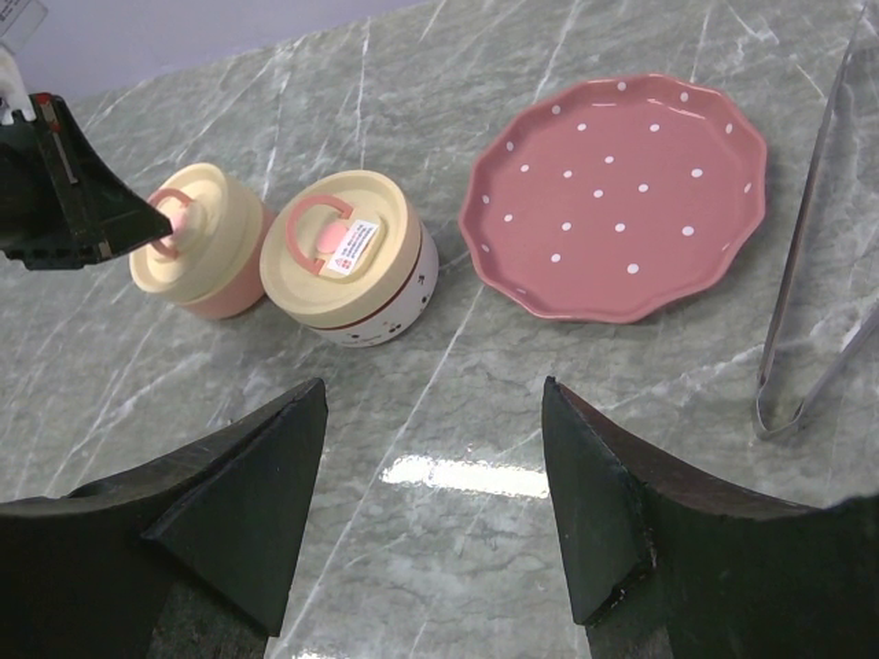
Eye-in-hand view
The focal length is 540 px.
how wide is the pink dotted plate, more than 20 inches? Write 1 for yes and 0 for no.
Answer:
0
Out of the pink pot at pixel (205, 253) and the white pot at pixel (356, 261), which is closer in?
Answer:
Going with the white pot.
The pink dotted plate — depth? A rough figure will do.
Answer:
Roughly 14 inches from the viewpoint.
If I drew a straight line from the white pot at pixel (356, 261) to the pink dotted plate at pixel (617, 192), how long would it be? A rough figure will do.
Answer:
Around 7 inches.
